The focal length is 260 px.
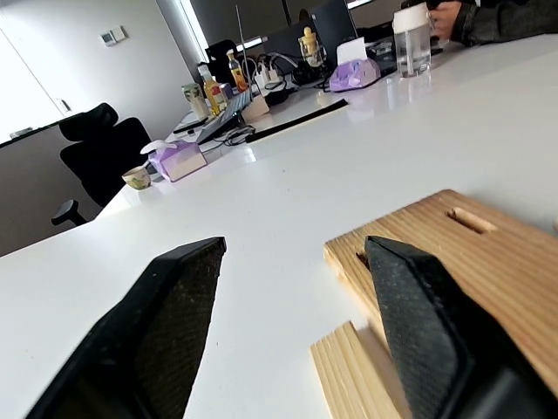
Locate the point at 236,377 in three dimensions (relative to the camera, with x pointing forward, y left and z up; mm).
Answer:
(197, 37, -112)

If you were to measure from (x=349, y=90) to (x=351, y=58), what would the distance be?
79 mm

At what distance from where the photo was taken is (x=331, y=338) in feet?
0.583

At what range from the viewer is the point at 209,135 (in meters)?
0.816

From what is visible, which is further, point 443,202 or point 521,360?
point 443,202

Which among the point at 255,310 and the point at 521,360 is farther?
the point at 255,310

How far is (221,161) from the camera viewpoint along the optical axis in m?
0.642

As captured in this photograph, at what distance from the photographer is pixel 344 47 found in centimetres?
72.8

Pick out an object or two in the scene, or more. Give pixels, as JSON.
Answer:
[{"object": "black office chair", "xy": [99, 147]}]

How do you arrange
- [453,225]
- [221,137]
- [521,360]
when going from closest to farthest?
[521,360], [453,225], [221,137]

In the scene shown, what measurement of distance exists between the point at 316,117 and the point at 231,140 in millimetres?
250

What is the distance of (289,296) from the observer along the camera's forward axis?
0.794 ft

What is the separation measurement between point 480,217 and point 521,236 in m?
0.029

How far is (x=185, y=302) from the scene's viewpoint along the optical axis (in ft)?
0.227

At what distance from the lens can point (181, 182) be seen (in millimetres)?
608

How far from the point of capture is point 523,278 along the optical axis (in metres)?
0.152

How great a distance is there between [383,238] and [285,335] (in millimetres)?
148

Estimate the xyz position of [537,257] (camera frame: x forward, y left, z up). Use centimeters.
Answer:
(15.9, -15.1, -1.9)
